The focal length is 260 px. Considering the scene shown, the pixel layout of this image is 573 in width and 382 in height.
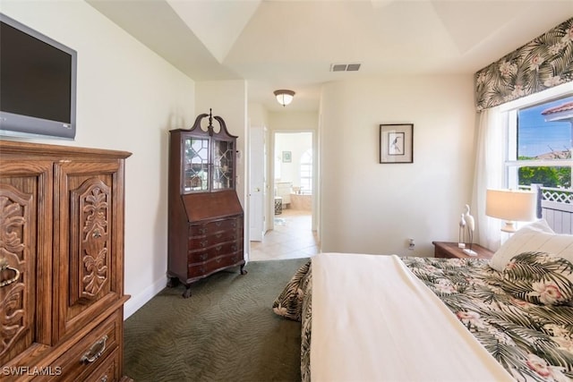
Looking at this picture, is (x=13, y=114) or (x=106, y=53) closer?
(x=13, y=114)

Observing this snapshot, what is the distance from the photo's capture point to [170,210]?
284 cm

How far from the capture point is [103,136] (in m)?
2.01

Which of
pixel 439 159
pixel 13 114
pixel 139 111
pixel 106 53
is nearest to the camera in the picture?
pixel 13 114

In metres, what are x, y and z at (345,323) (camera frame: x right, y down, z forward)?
(0.25, 0.57, 1.12)

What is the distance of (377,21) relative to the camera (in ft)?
8.43

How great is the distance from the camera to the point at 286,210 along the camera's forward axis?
8.49 meters

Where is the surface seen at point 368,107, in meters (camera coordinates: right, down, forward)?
(1.03, -1.04, 3.27)

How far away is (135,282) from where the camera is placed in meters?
2.40

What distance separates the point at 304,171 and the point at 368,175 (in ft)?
20.0

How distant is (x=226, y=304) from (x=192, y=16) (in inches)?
100

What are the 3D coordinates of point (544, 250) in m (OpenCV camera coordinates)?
(1.52, 0.35, 1.53)

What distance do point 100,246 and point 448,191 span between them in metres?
3.48

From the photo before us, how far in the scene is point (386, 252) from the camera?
3320 mm

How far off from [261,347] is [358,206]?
2.06 m

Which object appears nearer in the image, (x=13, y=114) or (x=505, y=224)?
(x=13, y=114)

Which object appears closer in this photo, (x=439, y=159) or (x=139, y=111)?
(x=139, y=111)

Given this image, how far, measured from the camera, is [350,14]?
2.57 meters

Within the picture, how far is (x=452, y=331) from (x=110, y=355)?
160 centimetres

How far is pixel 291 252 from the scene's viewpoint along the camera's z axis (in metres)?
4.13

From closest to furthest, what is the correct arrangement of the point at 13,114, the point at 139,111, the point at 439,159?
the point at 13,114, the point at 139,111, the point at 439,159

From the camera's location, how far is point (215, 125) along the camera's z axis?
11.2 ft

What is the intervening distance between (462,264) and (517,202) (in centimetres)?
78
